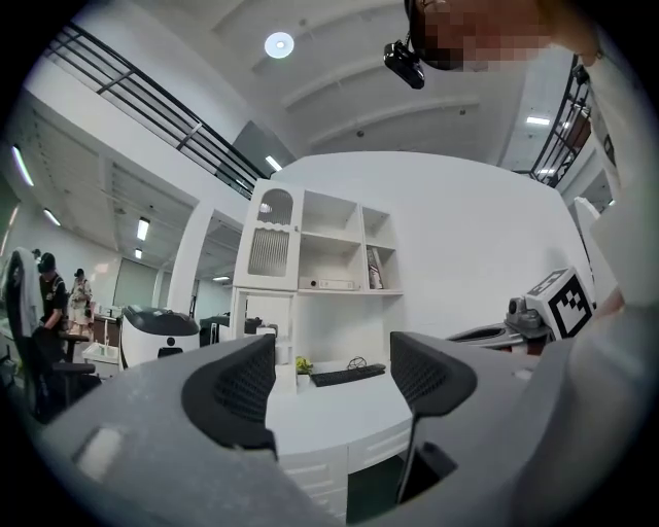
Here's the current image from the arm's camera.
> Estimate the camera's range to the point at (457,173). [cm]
105.8
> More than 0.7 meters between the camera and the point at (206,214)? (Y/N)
Y
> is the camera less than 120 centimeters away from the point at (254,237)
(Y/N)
Y
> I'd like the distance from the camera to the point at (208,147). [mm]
1706
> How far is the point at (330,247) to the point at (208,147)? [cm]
261.5
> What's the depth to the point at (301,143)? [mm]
3654
